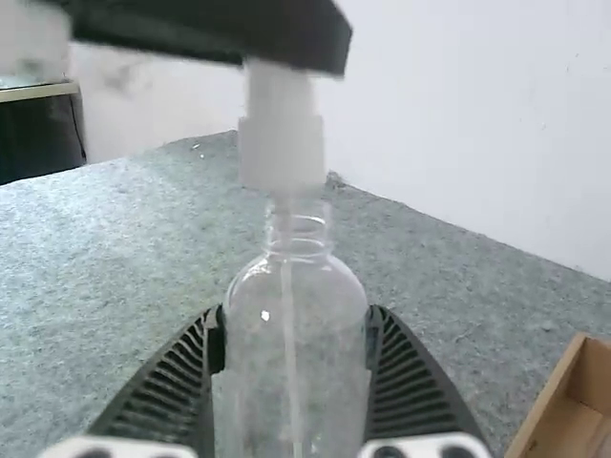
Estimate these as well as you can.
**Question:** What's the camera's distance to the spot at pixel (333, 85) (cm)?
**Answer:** 53.8cm

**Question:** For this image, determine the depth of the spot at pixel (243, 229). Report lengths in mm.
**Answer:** 432mm

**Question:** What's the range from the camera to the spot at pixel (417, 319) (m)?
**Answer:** 0.344m

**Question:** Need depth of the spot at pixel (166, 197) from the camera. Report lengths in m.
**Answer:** 0.478m

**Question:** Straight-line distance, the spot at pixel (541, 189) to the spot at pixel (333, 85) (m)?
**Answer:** 0.269m

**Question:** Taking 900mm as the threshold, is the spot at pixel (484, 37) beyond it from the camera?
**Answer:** no

